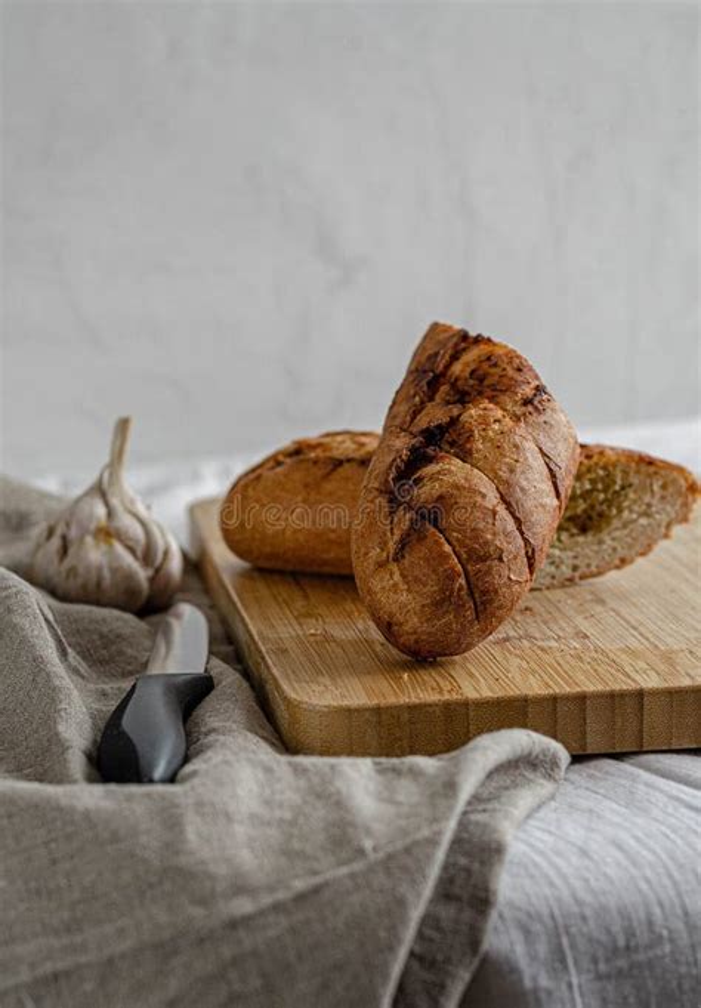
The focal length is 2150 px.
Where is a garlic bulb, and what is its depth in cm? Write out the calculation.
Position in the image: (108, 545)
Edges: (116, 607), (117, 421)
Size in pixels = √((117 - 116)² + (607 - 421)²) = 186 px
Actual size ≈ 7.4 cm
Depth = focal length × actual size / size in pixels = 2150 × 7.4 / 186 = 85.5 cm
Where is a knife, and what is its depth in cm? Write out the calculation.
Position in the image: (158, 705)
Edges: (126, 783), (198, 610)
Size in pixels = √((198 - 126)² + (783 - 610)²) = 187 px
Actual size ≈ 6.1 cm
Depth = focal length × actual size / size in pixels = 2150 × 6.1 / 187 = 70.1 cm
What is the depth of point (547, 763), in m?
0.689
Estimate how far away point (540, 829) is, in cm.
66.4
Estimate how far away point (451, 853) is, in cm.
64.1
